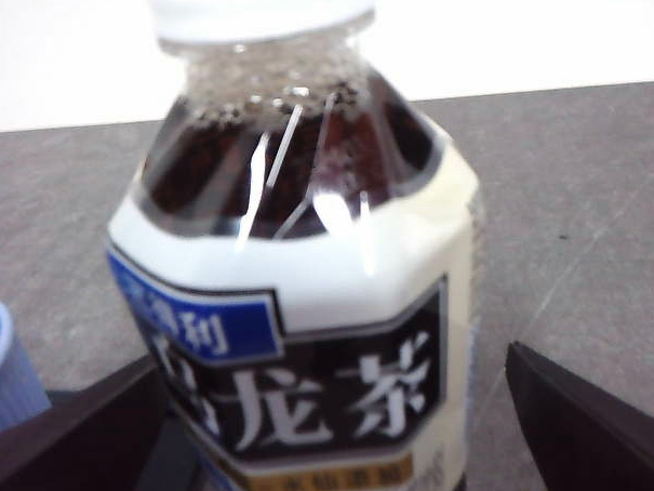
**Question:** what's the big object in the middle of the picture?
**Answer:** bottle

**Question:** How far is the bottle near (298, 310) from where the picture was taken? (in cm)
**Answer:** Maybe 6.0 cm.

**Question:** In the actual world, the bottle near (298, 310) is how far from the point at (165, 23)? (in cm)
**Answer:** Somewhere around 7.8 cm.

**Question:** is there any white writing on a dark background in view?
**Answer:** yes, on the label

**Question:** What's the as-the-crow-flies distance from the point at (294, 386) to the point at (341, 156)? (in cm)
**Answer:** I'd say 3.3 cm.

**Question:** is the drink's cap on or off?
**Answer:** on

**Question:** How far back from the lens is the point at (165, 23)? (in cm)
**Answer:** 10.6 cm, roughly.

